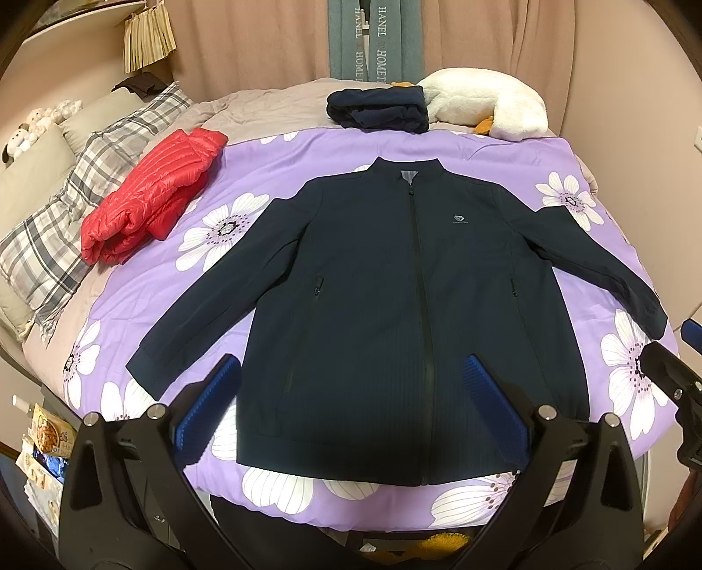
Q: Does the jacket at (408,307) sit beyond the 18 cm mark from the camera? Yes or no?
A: Yes.
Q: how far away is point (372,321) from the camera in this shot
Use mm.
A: 387 mm.
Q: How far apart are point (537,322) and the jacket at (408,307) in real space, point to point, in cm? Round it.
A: 22 cm.
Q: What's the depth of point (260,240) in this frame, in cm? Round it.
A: 49 cm.
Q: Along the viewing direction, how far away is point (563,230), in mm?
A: 435 mm.
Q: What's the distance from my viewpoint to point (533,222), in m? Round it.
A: 0.47 m.
